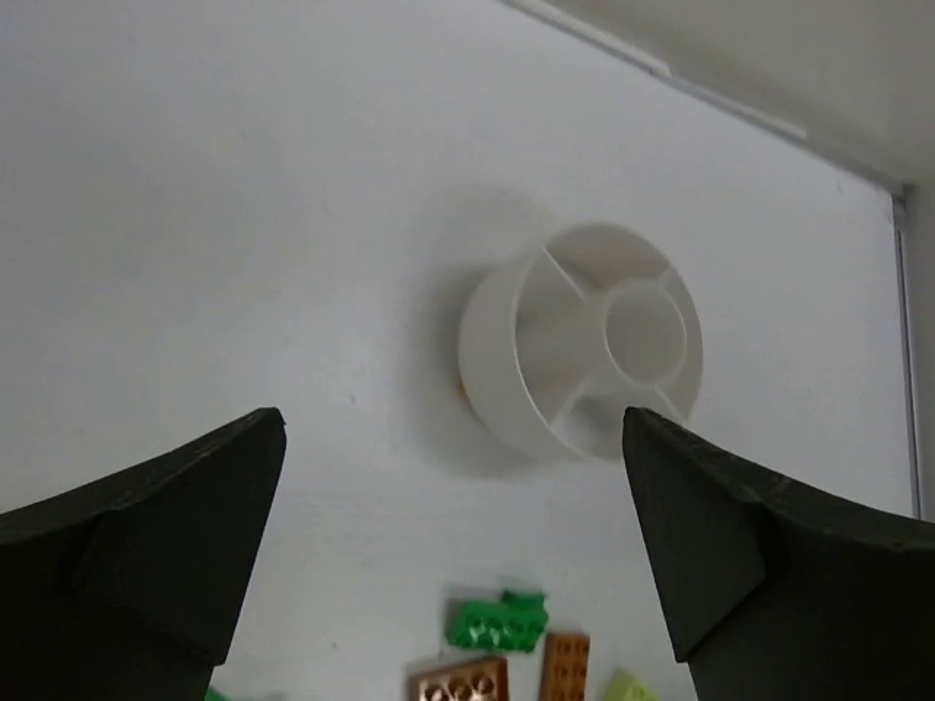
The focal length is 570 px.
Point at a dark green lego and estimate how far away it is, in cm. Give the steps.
Pixel: (507, 624)
Opposite edges: (497, 651), (499, 602)
Apparent size = √((499 - 497)² + (651 - 602)²) = 49 px
Actual size ≈ 3.2 cm
Distance from the camera = focal length · actual size / apparent size = 570 · 3.2 / 49 = 37.2 cm
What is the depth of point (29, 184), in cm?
30.0
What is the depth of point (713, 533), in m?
0.095
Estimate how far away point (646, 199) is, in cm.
50.5
